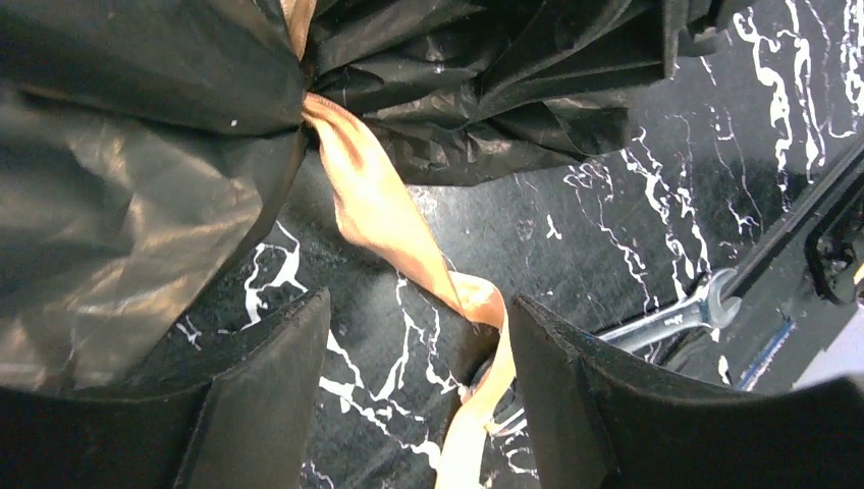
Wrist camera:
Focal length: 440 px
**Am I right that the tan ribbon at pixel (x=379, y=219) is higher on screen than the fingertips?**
yes

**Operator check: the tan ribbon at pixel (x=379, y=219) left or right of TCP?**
left

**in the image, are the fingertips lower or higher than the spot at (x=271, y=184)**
lower

